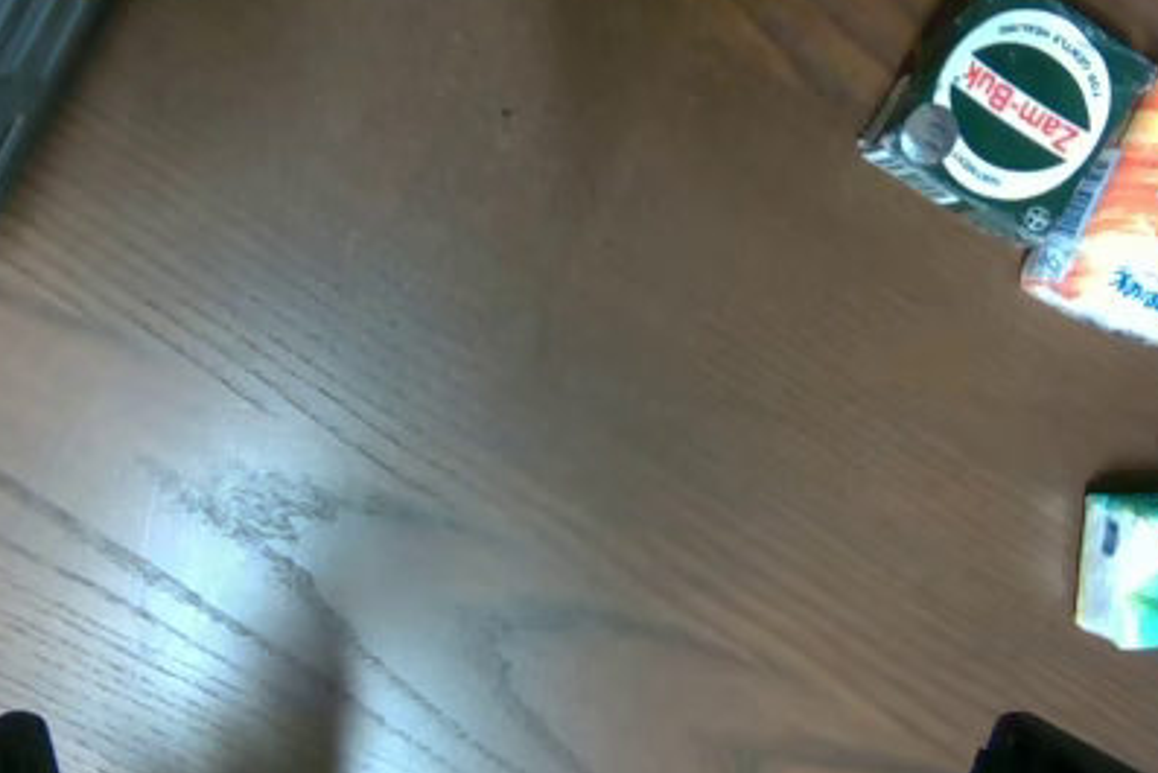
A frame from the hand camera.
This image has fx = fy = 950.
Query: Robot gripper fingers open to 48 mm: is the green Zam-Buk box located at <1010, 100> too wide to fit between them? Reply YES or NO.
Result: YES
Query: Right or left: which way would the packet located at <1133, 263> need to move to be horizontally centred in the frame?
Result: Left
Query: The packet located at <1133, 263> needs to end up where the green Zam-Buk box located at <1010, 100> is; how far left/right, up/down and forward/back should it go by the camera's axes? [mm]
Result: Left 43 mm, up 49 mm and back 8 mm
